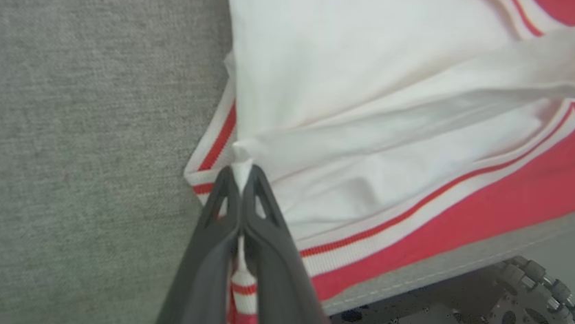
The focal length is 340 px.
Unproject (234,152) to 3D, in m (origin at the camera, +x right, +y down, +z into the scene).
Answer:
(-0.017, -0.003, 0.109)

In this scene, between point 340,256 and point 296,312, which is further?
point 340,256

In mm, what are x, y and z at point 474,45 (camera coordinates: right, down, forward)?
(72, -45, 141)

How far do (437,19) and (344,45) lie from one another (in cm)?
4.1

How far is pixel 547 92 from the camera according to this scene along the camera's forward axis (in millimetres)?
150

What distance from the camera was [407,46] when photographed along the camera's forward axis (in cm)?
13.0

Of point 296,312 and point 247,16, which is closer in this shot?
point 296,312

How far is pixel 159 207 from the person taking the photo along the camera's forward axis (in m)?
0.108

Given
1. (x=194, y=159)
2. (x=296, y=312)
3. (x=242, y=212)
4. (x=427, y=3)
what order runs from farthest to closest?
(x=427, y=3)
(x=194, y=159)
(x=242, y=212)
(x=296, y=312)

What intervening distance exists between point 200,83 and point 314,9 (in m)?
0.045

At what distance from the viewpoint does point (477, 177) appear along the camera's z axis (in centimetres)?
15.4

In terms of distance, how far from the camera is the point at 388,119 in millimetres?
124

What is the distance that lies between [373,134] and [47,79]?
10.7cm

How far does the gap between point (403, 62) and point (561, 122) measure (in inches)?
3.25

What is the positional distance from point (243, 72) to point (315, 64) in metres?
0.026

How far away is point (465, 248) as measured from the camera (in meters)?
0.165

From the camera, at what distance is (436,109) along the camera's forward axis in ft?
0.431

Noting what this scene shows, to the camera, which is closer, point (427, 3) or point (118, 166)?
point (118, 166)

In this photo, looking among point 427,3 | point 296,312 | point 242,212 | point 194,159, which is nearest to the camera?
point 296,312

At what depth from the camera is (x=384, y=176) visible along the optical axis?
0.429 ft

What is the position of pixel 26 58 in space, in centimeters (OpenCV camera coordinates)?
(-7.5, -3.0, 8.4)

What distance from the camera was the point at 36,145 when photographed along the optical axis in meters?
0.089
